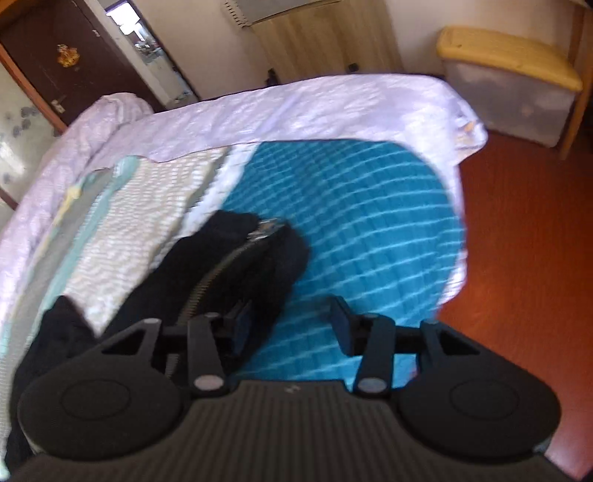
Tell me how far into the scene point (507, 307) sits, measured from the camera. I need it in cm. 48.6
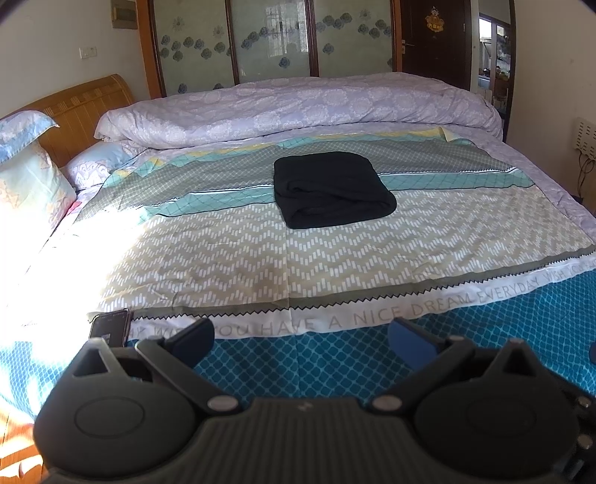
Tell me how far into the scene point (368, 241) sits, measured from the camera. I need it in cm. 44.9
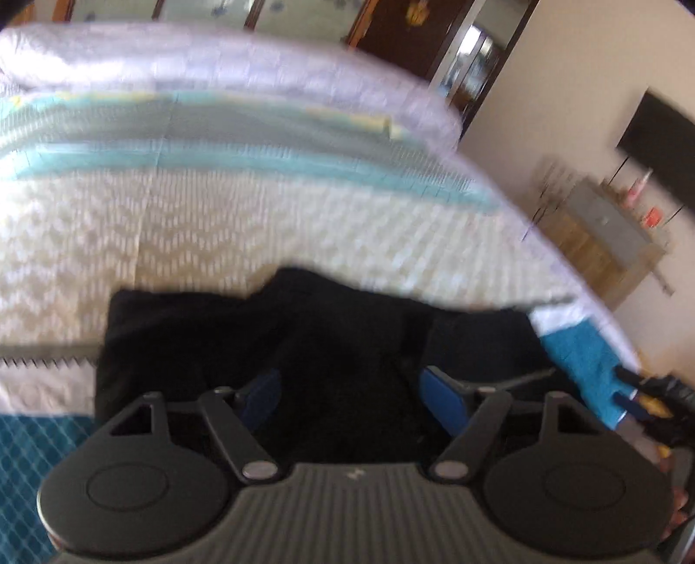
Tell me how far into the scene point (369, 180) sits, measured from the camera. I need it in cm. 52.8
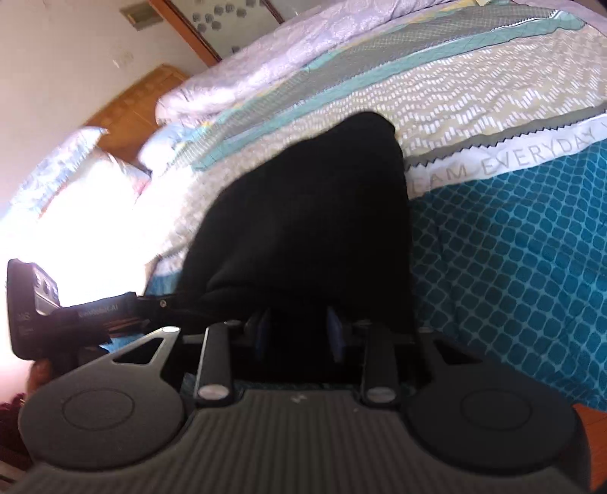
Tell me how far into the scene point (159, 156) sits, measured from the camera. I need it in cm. 112.2
